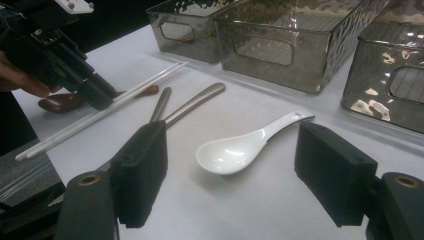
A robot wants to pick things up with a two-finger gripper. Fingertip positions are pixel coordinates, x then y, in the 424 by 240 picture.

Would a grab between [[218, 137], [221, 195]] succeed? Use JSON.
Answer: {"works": true}

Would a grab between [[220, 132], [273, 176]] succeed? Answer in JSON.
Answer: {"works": true}

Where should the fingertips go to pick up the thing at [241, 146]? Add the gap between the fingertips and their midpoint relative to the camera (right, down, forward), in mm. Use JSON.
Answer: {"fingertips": [[243, 131], [278, 155]], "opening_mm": 46, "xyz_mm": [47, 22, 215]}

